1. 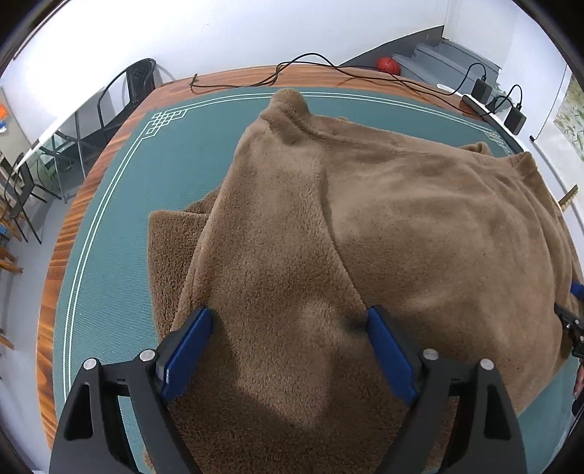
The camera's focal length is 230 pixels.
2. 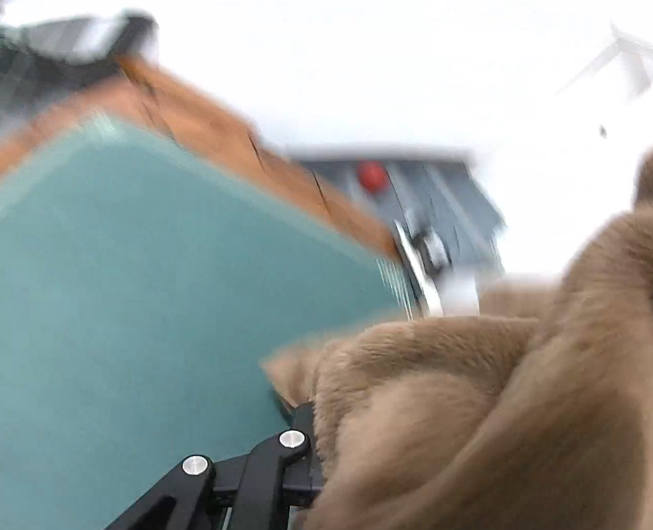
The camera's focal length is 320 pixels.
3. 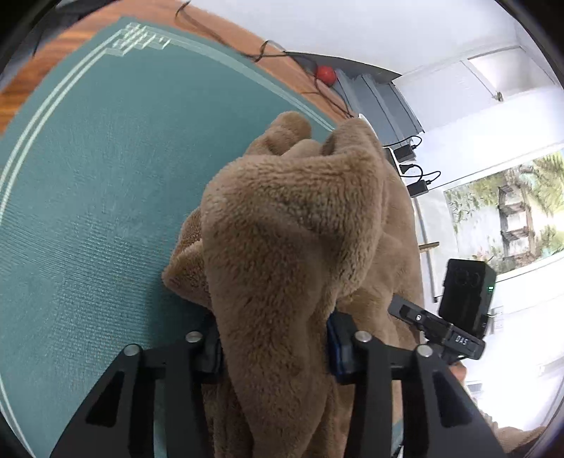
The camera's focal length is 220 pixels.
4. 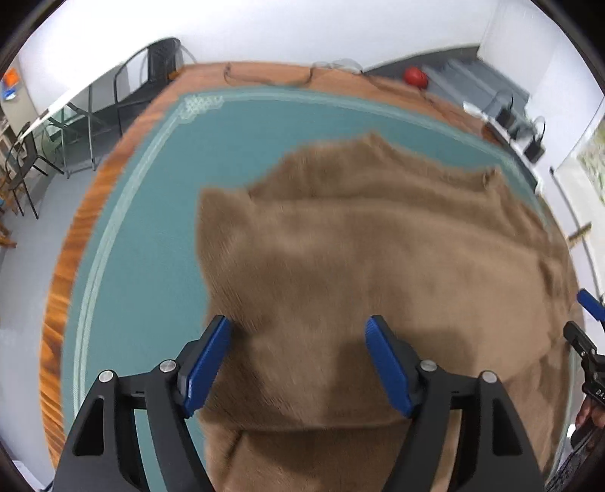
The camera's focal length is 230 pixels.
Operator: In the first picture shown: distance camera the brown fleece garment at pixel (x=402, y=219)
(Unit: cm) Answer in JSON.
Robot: {"result_cm": 13.7}
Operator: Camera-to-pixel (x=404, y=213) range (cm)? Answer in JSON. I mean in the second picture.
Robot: {"result_cm": 185.7}
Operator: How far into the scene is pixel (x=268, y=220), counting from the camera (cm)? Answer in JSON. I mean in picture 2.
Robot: {"result_cm": 60.0}
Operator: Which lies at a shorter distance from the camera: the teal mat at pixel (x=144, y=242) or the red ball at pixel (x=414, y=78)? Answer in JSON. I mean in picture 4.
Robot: {"result": "teal mat"}
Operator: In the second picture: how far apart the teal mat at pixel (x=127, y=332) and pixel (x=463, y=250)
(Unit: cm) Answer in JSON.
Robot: {"result_cm": 176.6}
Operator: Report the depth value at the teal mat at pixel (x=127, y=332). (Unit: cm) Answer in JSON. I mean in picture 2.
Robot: {"result_cm": 29.9}
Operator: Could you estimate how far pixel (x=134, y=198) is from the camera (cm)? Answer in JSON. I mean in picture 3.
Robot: {"result_cm": 12.3}
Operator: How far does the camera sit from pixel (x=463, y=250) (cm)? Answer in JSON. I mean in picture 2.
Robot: {"result_cm": 173.3}
